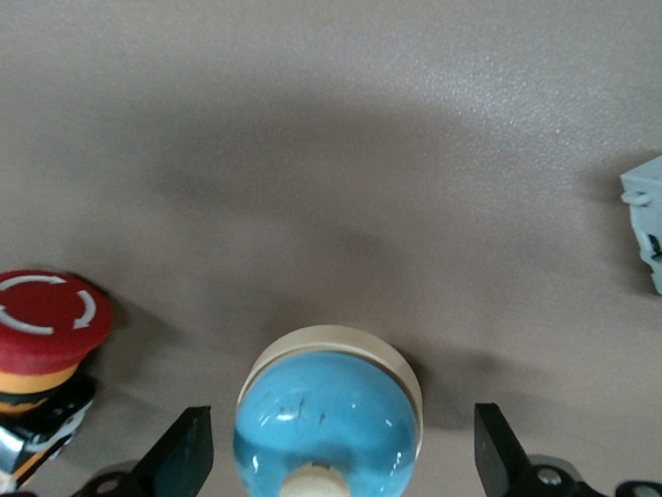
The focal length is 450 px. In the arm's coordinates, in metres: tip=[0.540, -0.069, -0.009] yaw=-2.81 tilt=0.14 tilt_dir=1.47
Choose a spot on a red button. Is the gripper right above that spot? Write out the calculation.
Red button: at (54, 317)
Spot straight below the gripper: (342, 413)
Gap right in the picture ≈ -0.083 m
Gap up in the picture ≈ 0.047 m
Picture right, in the arm's axes = (cos(yaw), sin(yaw)) = (cos(-2.81), sin(-2.81)) = (-0.946, -0.326)
Picture up, in the arm's axes = (-sin(yaw), cos(yaw)) = (0.326, -0.946)
Move = gap right · picture right + gap up · picture up = -0.083 · (-0.946, -0.326) + 0.047 · (0.326, -0.946) = (0.094, -0.017) m
Target = tip + move = (0.540, -0.069) + (0.094, -0.017) = (0.634, -0.086) m
Length of the move = √(0.094² + (-0.017)²) = 0.096 m
Lined up (within 0.02 m)? 0.096 ≥ 0.02, so no
